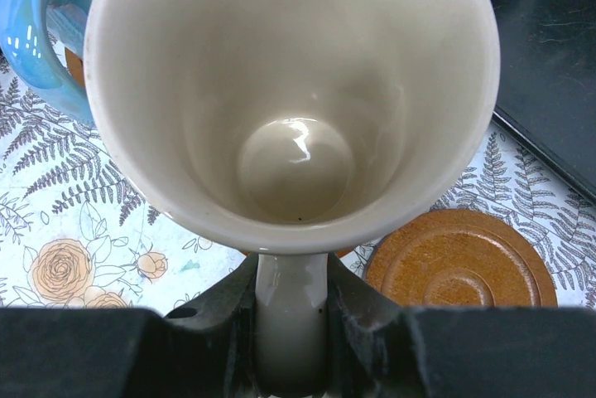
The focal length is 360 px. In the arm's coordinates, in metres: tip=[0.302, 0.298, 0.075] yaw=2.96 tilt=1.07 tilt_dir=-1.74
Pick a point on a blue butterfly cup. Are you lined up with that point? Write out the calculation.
Blue butterfly cup: pixel (50, 84)
Going straight down, the gripper lands at: (292, 247)
Offset right in the picture: about -0.093 m
Offset up in the picture: about 0.061 m
Picture right, in the arm's axes = (cos(yaw), sin(yaw)) = (cos(2.96), sin(2.96)) = (-0.984, 0.181)
Picture up, in the arm's axes = (-sin(yaw), cos(yaw)) = (-0.181, -0.984)
Move = offset right * picture right + offset up * picture up = -0.093 * (-0.984, 0.181) + 0.061 * (-0.181, -0.984) = (0.080, -0.077) m
Goal = tip + move = (0.302, 0.298) + (0.080, -0.077) = (0.382, 0.221) m
Distance to move = sqrt(0.080^2 + (-0.077)^2) = 0.111 m
Lined up (within 0.02 m)? 0.111 >= 0.02, so no
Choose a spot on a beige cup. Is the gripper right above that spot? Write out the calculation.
Beige cup: pixel (292, 114)
Going straight down, the gripper lands at: (292, 247)
Offset right in the picture: about 0.001 m
Offset up in the picture: about 0.058 m
Picture right, in the arm's axes = (cos(yaw), sin(yaw)) = (cos(2.96), sin(2.96)) = (-0.984, 0.181)
Picture up, in the arm's axes = (-sin(yaw), cos(yaw)) = (-0.181, -0.984)
Move = offset right * picture right + offset up * picture up = 0.001 * (-0.984, 0.181) + 0.058 * (-0.181, -0.984) = (-0.011, -0.057) m
Goal = tip + move = (0.302, 0.298) + (-0.011, -0.057) = (0.291, 0.241) m
Distance to move = sqrt((-0.011)^2 + (-0.057)^2) = 0.058 m
Lined up (within 0.02 m)? 0.058 >= 0.02, so no
